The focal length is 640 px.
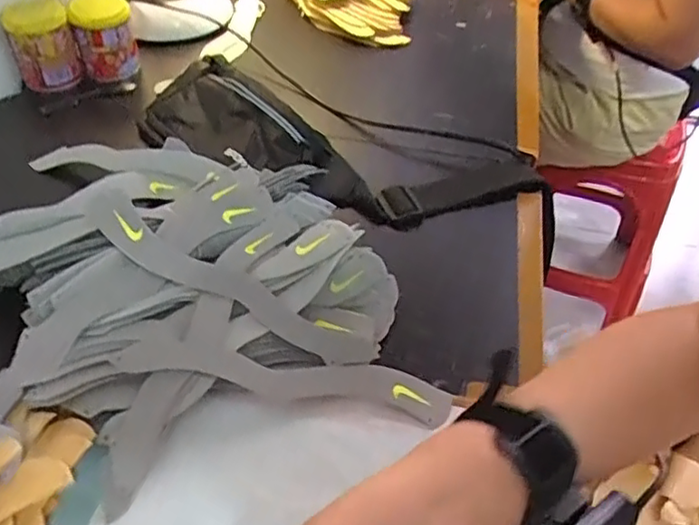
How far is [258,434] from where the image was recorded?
430 mm

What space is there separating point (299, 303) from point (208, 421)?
0.106 m

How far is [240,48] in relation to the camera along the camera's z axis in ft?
2.796

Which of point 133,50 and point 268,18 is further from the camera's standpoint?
point 268,18

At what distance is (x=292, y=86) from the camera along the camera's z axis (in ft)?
2.590

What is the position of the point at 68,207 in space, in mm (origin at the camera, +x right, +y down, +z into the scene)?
(-215, -42, 492)

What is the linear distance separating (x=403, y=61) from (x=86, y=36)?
40.0 centimetres

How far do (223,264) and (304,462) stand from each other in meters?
0.154

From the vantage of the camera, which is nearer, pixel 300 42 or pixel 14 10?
pixel 14 10

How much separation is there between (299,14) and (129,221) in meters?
0.616

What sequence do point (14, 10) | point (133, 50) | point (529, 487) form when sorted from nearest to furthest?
point (529, 487)
point (14, 10)
point (133, 50)

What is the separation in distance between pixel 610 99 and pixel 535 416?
99.6cm

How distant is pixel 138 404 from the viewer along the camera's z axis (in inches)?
16.61

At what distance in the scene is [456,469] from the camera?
0.296m

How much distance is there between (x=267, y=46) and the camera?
1.047m

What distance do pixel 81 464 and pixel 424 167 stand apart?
17.30 inches

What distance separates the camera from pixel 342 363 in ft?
1.539

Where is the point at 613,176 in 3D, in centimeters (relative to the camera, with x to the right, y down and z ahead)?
(52.9, -17.3, 128.8)

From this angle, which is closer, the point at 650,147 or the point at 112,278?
the point at 112,278

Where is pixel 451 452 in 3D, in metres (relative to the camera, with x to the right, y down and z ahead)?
(0.048, 0.090, 0.304)

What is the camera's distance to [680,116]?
1156mm

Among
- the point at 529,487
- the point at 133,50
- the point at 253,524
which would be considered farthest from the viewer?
the point at 133,50

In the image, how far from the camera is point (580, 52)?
120.3cm
